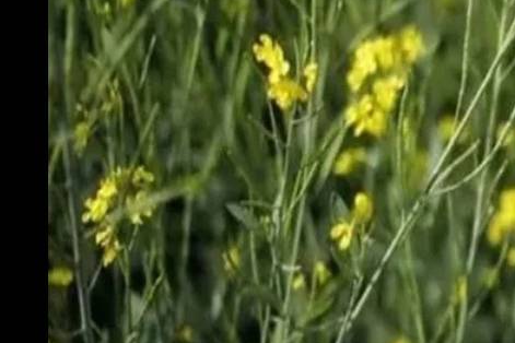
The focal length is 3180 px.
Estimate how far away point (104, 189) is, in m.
1.40
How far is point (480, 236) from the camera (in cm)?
146.0
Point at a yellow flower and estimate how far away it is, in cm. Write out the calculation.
Pixel: (118, 207)
Endpoints: (102, 263), (138, 166)
Apparent size = sqrt((138 - 102)^2 + (263 - 166)^2) = 103 px
Real size: about 4.6 cm
Depth = focal length * real size / apparent size = 3180 * 4.6 / 103 = 142.0 cm
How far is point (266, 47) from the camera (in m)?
1.40
